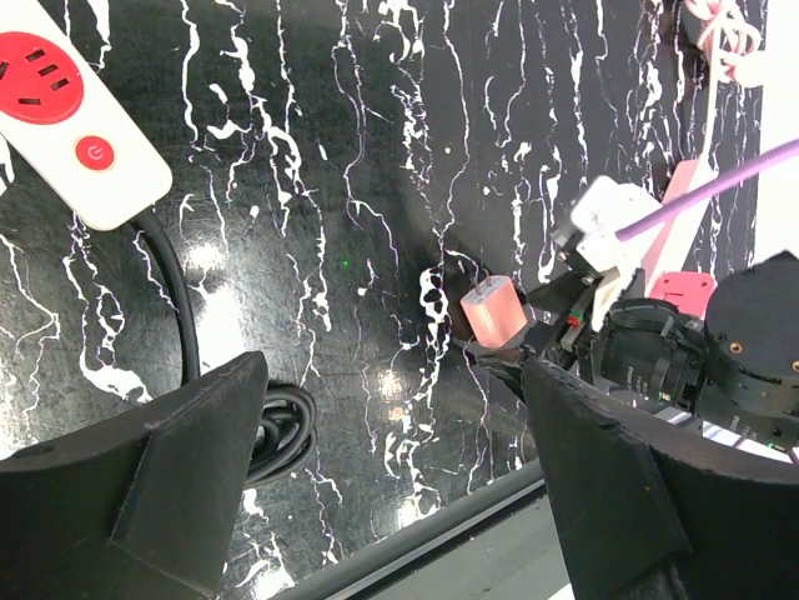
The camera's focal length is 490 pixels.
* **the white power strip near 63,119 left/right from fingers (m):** left: 0.15
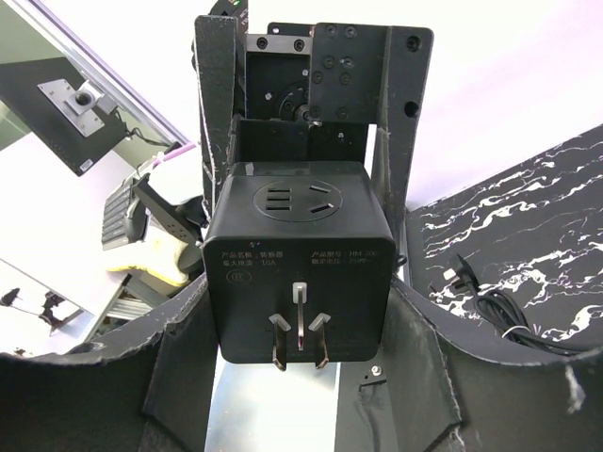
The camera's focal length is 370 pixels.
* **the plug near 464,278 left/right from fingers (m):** right: 0.23
